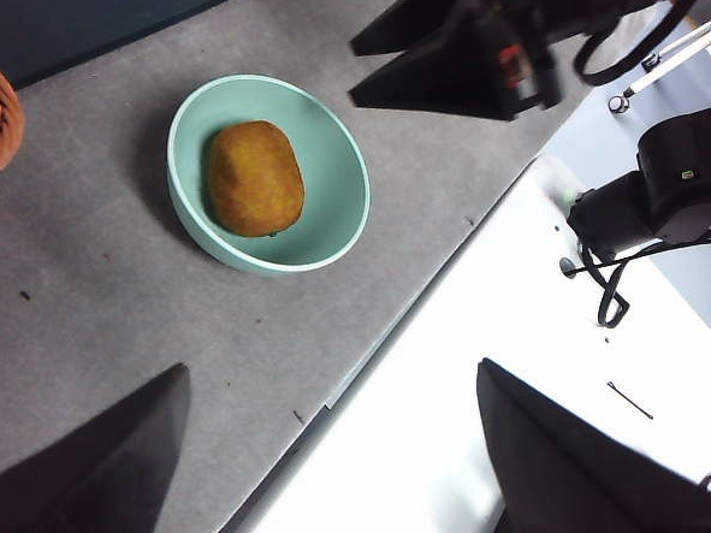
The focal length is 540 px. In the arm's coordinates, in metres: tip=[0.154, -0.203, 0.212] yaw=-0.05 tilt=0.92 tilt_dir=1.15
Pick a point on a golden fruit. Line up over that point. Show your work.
Golden fruit: at (255, 177)
Where the gripper would land: (172, 461)
Gap right in the picture ≈ 0.016 m
Gap up in the picture ≈ 0.145 m
Picture right, in the arm's axes = (cos(yaw), sin(yaw)) = (cos(-0.05), sin(-0.05)) = (0.999, -0.050)
Picture up, in the arm's axes = (-sin(yaw), cos(yaw)) = (0.050, 0.999)
Move = gap right × picture right + gap up × picture up = 0.016 × (0.999, -0.050) + 0.145 × (0.050, 0.999) = (0.023, 0.144) m
Target = tip + move = (0.154, -0.203) + (0.023, 0.144) = (0.177, -0.059) m
Distance to move = √(0.023² + 0.144²) = 0.146 m
Already lined up (within 0.02 m)? 0.146 ≥ 0.02, so no
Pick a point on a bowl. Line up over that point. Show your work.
Bowl: at (344, 213)
Where the gripper would land: (172, 461)
Gap right in the picture ≈ 0.077 m
Gap up in the picture ≈ 0.143 m
Picture right, in the arm's axes = (cos(yaw), sin(yaw)) = (cos(-0.05), sin(-0.05)) = (0.999, -0.050)
Picture up, in the arm's axes = (-sin(yaw), cos(yaw)) = (0.050, 0.999)
Move = gap right × picture right + gap up × picture up = 0.077 × (0.999, -0.050) + 0.143 × (0.050, 0.999) = (0.084, 0.139) m
Target = tip + move = (0.154, -0.203) + (0.084, 0.139) = (0.238, -0.064) m
Distance to move = √(0.084² + 0.139²) = 0.162 m
Already lined up (within 0.02 m)? 0.162 ≥ 0.02, so no
